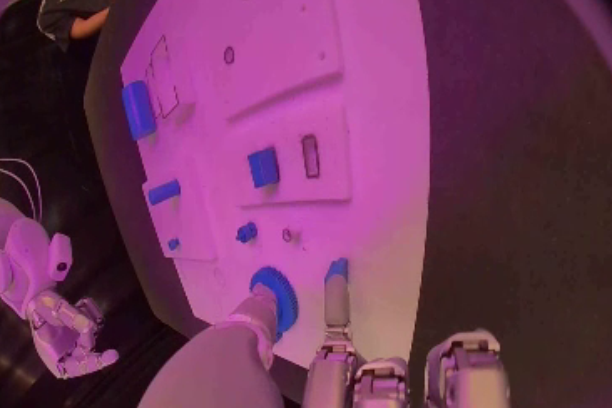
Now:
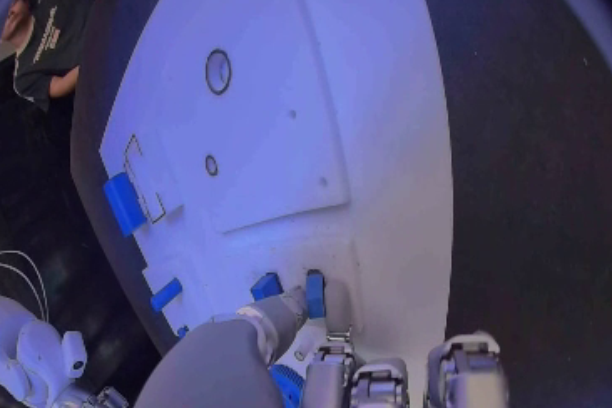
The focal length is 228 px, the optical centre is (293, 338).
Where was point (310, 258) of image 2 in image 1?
[306, 123]
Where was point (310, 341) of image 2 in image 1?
[298, 225]
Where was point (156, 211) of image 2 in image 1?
[169, 104]
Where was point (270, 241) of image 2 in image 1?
[271, 119]
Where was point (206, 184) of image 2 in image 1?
[221, 75]
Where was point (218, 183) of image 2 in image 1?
[233, 70]
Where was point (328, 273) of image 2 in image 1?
[321, 137]
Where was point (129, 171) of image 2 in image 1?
[150, 73]
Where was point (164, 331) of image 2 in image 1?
[154, 263]
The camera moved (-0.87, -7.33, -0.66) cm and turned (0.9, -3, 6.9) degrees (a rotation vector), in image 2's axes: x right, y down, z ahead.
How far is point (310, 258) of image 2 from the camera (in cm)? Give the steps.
Match in image 1: (306, 123)
Lens distortion: too large to triangulate
Depth ≈ 13.4 cm
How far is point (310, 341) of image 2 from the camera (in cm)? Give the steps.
Match in image 1: (298, 225)
Lens distortion: too large to triangulate
Depth ≈ 18.3 cm
